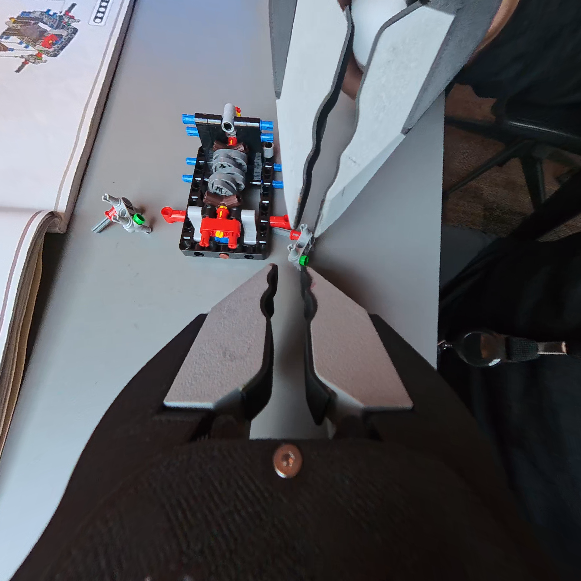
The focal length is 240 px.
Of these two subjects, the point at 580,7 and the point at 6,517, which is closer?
the point at 6,517

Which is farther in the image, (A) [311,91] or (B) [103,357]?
(B) [103,357]

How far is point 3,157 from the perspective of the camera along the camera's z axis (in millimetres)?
170

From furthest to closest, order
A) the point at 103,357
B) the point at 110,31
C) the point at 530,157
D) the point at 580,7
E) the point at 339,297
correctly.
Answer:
the point at 530,157, the point at 110,31, the point at 580,7, the point at 103,357, the point at 339,297

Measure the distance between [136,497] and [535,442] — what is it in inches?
8.80

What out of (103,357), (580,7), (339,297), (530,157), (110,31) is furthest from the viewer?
(530,157)

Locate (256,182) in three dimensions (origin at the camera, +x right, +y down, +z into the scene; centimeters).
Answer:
(-2.4, -7.7, 17.5)

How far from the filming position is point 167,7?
23.6cm

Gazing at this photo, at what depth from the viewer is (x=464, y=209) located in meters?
1.031

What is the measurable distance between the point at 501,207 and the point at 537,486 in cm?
125.9

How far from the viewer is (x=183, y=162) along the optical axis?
0.607ft

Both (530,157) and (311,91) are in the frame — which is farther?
(530,157)

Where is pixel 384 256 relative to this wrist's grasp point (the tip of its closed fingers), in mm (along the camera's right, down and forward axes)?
(67, -9, 21)

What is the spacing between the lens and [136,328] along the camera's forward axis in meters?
0.148

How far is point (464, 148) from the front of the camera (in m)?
1.116

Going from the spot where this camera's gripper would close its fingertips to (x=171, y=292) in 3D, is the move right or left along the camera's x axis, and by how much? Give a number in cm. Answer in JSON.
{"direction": "left", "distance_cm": 7.6}

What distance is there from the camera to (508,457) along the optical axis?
0.549 ft

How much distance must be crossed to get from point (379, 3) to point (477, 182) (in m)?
1.290

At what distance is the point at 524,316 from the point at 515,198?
1259mm

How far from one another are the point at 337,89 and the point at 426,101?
0.041 meters

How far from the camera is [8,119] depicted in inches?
7.05

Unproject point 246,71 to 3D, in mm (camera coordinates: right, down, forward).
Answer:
(-39, -195, 218)

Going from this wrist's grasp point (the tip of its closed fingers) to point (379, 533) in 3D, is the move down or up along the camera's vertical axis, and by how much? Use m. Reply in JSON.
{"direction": "down", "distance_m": 0.056}

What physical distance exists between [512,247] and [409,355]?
305 millimetres

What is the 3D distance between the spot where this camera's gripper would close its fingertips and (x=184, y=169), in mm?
115

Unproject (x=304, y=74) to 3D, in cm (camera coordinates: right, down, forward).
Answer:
(0.7, -10.0, 11.3)

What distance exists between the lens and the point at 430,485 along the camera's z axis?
4.7 centimetres
